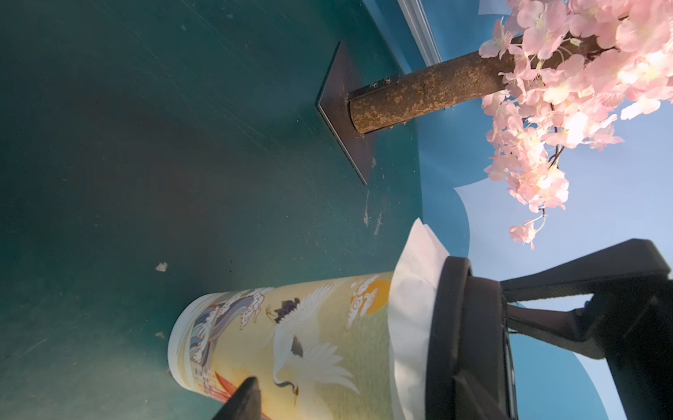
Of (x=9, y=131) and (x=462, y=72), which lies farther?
(x=462, y=72)

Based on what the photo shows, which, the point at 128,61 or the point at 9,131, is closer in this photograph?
the point at 9,131

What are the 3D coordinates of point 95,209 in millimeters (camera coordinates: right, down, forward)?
(-126, -1, 166)

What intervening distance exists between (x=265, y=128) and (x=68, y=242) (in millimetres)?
159

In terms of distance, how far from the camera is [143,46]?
0.192m

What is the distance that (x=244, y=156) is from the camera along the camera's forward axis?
9.88 inches

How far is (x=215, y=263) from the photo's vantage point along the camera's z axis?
22.2 cm

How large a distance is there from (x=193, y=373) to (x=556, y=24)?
381 millimetres

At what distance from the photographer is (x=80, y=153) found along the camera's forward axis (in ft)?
0.533

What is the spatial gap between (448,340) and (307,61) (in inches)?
12.61

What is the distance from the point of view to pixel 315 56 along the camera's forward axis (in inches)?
13.87

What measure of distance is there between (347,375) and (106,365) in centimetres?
13.5

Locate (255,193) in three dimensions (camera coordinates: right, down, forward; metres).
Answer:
(-0.068, -0.013, 0.258)

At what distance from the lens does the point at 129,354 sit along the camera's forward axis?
174 millimetres

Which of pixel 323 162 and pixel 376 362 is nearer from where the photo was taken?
pixel 376 362

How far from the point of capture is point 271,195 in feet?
0.899

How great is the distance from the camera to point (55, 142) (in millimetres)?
155

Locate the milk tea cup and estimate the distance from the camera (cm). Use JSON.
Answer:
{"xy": [305, 336], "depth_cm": 13.2}
